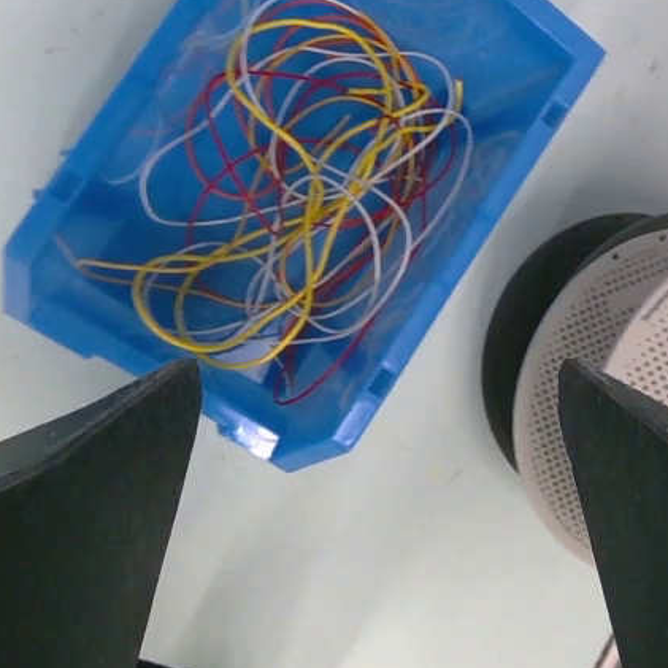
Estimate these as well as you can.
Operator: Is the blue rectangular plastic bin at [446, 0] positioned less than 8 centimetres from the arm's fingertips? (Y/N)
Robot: N
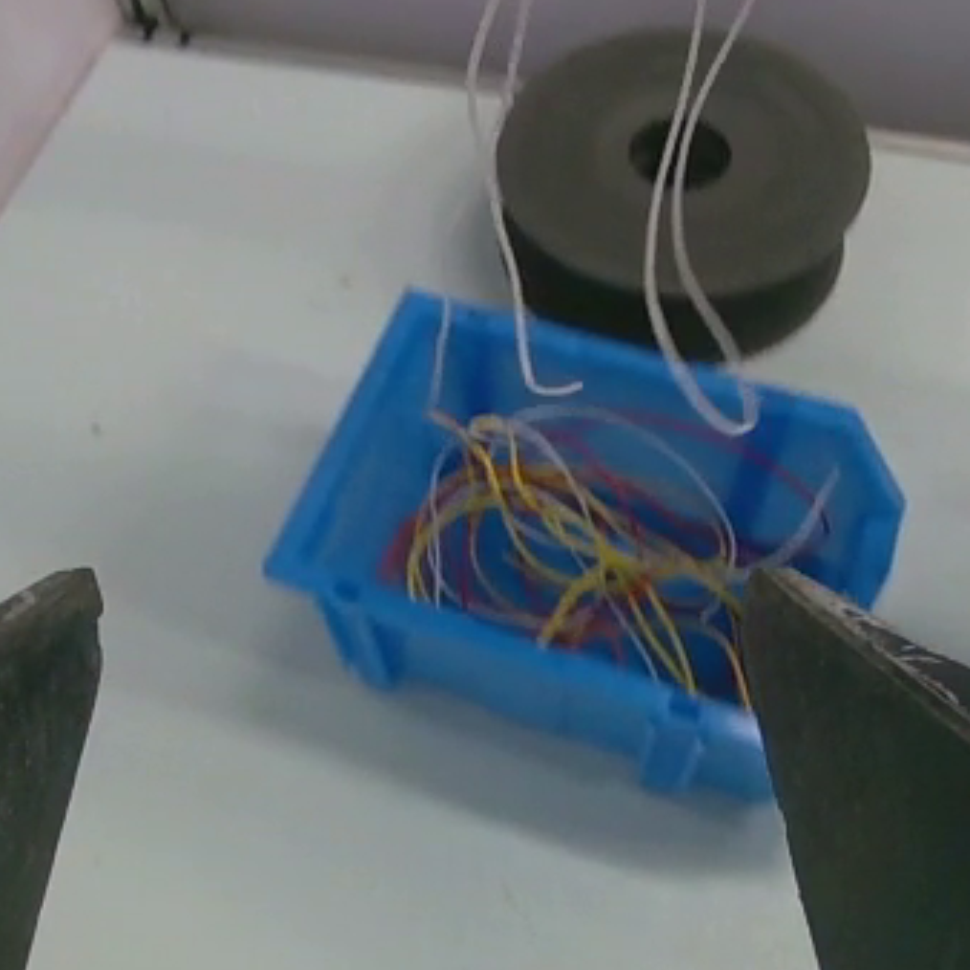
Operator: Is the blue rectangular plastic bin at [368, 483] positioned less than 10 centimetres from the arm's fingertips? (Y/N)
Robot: N
